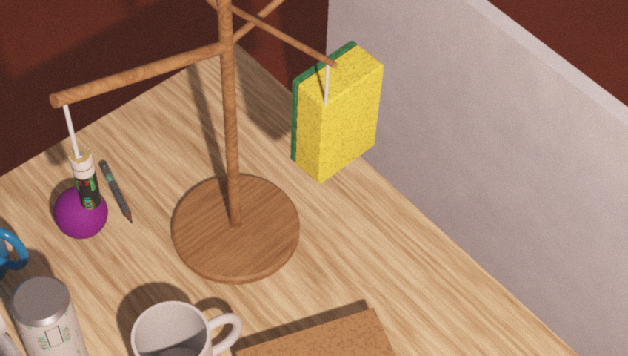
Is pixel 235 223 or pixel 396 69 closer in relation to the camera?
pixel 235 223

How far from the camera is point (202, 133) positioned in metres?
1.248

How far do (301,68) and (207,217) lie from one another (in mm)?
1226

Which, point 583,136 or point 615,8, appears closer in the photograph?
point 583,136

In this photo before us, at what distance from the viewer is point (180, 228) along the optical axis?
115.3 centimetres

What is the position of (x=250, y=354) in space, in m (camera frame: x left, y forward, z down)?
(0.060, 1.033, 0.169)

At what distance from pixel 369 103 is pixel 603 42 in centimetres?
164.3

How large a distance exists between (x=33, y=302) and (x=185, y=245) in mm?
218

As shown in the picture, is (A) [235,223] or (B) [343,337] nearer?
(B) [343,337]

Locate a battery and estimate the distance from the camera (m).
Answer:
(85,178), 0.892 m

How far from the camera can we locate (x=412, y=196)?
155.2 centimetres

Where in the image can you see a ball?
(78,216)

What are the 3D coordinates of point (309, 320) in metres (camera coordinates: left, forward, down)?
(0.004, 1.107, 0.146)

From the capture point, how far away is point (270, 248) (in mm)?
1141

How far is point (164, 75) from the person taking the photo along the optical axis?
2.330m

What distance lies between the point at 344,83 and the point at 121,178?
0.415 m

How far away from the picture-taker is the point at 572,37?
2.431 m

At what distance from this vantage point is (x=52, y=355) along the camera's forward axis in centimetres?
99.2

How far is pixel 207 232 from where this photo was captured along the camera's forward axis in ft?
3.775
